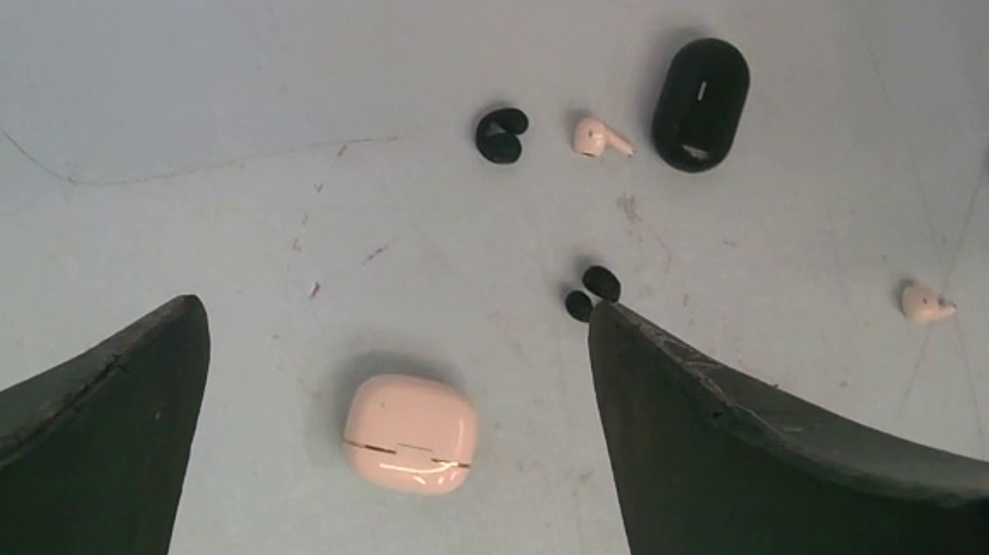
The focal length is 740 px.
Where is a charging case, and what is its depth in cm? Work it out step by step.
Location: (410, 435)
Opposite edges: (349, 419), (473, 450)
Apparent size = √((473 − 349)² + (450 − 419)²) = 128 px
True size ≈ 5.2 cm
Distance = focal length × true size ÷ apparent size = 740 × 5.2 ÷ 128 = 30.1 cm
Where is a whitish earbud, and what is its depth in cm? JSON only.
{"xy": [598, 137], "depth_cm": 34.5}
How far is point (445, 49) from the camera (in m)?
0.344
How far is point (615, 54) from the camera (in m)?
0.361
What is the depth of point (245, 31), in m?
0.326
